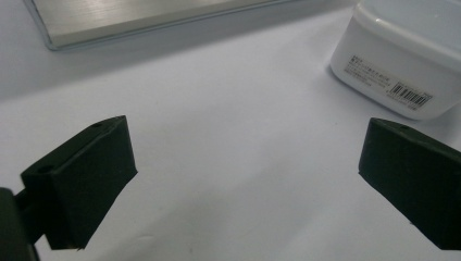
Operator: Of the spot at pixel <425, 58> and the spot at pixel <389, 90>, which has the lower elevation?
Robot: The spot at pixel <389, 90> is lower.
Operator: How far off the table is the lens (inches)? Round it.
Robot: The camera is at 5 inches.
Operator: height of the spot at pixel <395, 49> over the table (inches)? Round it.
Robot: It's 2 inches up.
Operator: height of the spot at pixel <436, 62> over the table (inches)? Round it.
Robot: Its height is 2 inches.
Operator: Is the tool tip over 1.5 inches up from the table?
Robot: Yes
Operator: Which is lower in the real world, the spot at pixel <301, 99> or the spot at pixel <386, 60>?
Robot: It's the spot at pixel <301, 99>.
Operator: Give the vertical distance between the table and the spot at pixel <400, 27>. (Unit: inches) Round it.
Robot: It's 3 inches up.
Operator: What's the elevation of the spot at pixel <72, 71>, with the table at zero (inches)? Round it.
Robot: It's 0 inches up.
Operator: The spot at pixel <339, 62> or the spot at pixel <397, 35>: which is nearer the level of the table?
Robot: It's the spot at pixel <339, 62>.
